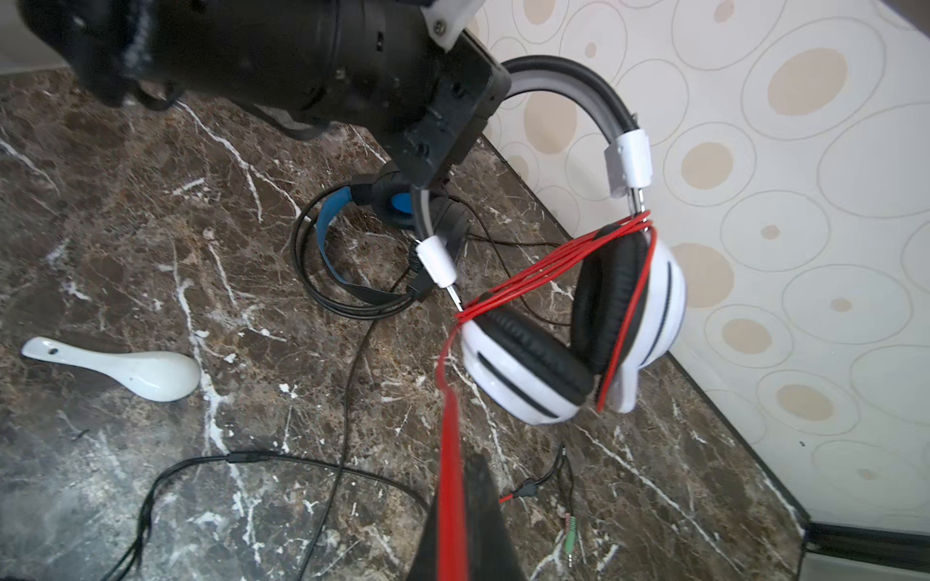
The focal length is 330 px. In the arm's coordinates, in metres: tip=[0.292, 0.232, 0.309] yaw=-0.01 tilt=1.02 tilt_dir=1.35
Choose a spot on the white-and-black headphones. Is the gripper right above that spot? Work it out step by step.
White-and-black headphones: pixel (528, 374)
Spot straight below the gripper: (368, 480)
Error right in the image ≈ 0.069 m
Error up in the image ≈ 0.052 m
Image right, in the arm's axes = (cos(yaw), sin(yaw)) = (cos(-0.01), sin(-0.01)) = (1.000, -0.010)
Image up, in the arm's axes = (-sin(yaw), cos(yaw)) = (0.010, 1.000)
Move = error right · image right + error up · image up = 0.069 · (1.000, -0.010) + 0.052 · (0.010, 1.000) = (0.070, 0.051) m
New position = tip + move = (0.292, 0.232) + (0.070, 0.051) = (0.362, 0.283) m
Length of the move = √(0.070² + 0.051²) = 0.087 m
Lined up (within 0.02 m)? 0.087 ≥ 0.02, so no
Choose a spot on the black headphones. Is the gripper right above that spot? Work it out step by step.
Black headphones: pixel (325, 226)
Spot straight below the gripper: (368, 480)
Error right in the image ≈ -0.091 m
Error up in the image ≈ 0.264 m
Image right, in the arm's axes = (cos(yaw), sin(yaw)) = (cos(-0.01), sin(-0.01)) = (1.000, -0.010)
Image up, in the arm's axes = (-sin(yaw), cos(yaw)) = (0.010, 1.000)
Move = error right · image right + error up · image up = -0.091 · (1.000, -0.010) + 0.264 · (0.010, 1.000) = (-0.088, 0.265) m
New position = tip + move = (0.292, 0.232) + (-0.088, 0.265) = (0.204, 0.497) m
Length of the move = √((-0.088)² + 0.265²) = 0.279 m
Lined up (within 0.02 m)? 0.279 ≥ 0.02, so no
